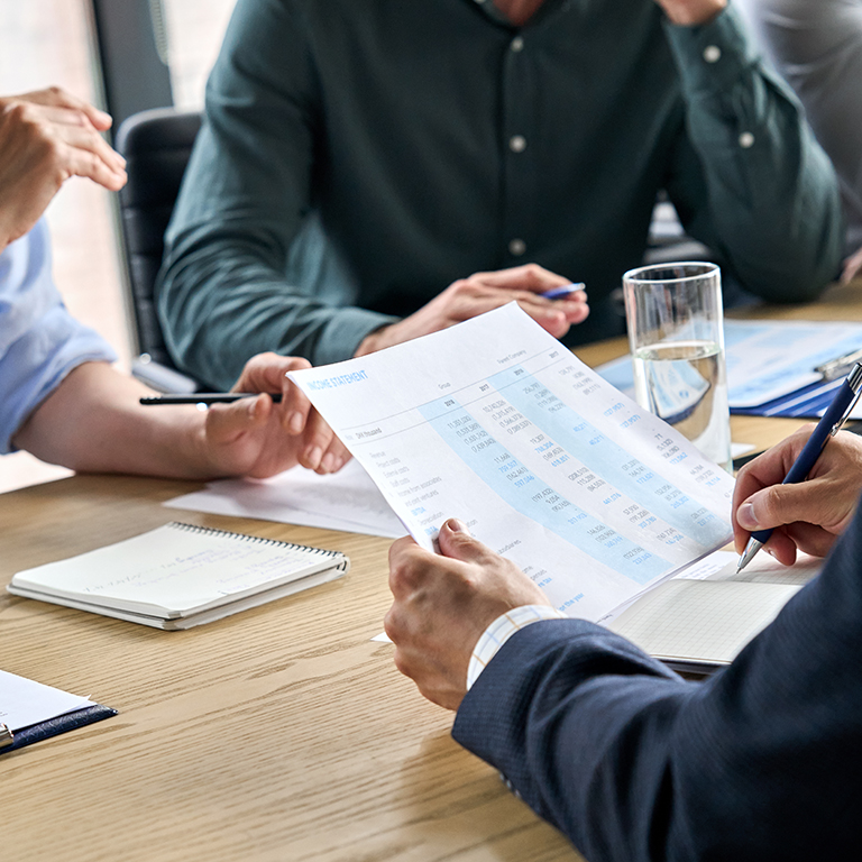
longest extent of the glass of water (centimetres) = 16
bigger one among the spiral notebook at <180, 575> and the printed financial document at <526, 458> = printed financial document
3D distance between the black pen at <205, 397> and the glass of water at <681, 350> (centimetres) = 37
